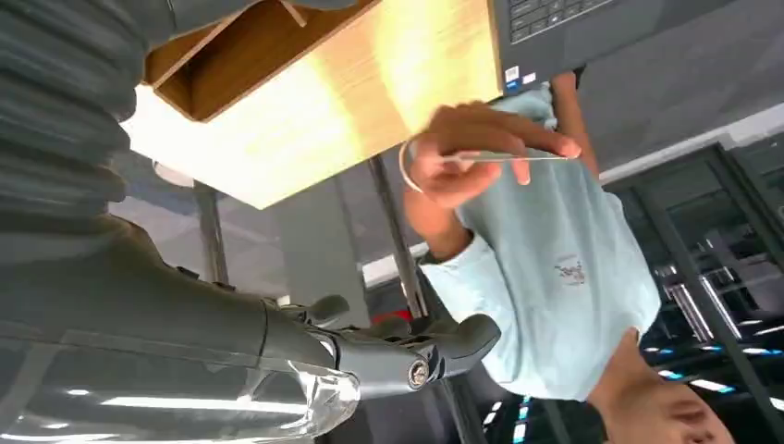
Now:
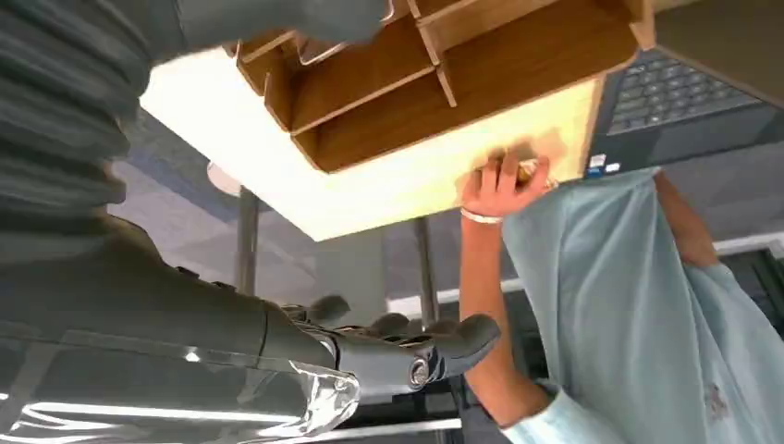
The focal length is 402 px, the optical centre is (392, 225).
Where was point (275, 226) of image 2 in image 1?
[237, 211]
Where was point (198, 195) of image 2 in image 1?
[150, 194]
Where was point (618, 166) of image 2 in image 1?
[534, 75]
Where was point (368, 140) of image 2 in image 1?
[235, 79]
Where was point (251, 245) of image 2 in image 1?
[215, 233]
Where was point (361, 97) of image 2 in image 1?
[209, 33]
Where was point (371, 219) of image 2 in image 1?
[308, 177]
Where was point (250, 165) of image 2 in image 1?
[161, 141]
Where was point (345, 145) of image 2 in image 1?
[215, 90]
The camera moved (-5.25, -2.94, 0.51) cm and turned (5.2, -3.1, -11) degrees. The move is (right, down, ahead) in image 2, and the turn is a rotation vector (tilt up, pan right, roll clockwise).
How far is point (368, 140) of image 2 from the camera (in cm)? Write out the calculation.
Match in image 1: (235, 79)
Lens distortion: small
With the camera's turn undone = (235, 79) rotated by (-5.2, 3.1, 11) degrees = (289, 97)
Parallax in x = 289 - 368 = -79 px
Pixels from centre = 289 - 392 = -103 px
Depth = (focal length · move right - pixels from centre · move ahead) / parallax = (402 · (-5.25) - (-103) · 0.51) / (-79) = (-2110.5 - (-52.53)) / (-79) = -2057.97 / (-79) = 26.1 cm
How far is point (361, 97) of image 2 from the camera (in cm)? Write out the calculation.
Match in image 1: (209, 33)
Lens distortion: small
With the camera's turn undone = (209, 33) rotated by (-5.2, 3.1, 11) degrees = (275, 52)
Parallax in x = 275 - 361 = -86 px
Pixels from centre = 275 - 392 = -117 px
Depth = (focal length · move right - pixels from centre · move ahead) / parallax = (402 · (-5.25) - (-117) · 0.51) / (-86) = (-2110.5 - (-59.67)) / (-86) = -2050.83 / (-86) = 23.8 cm
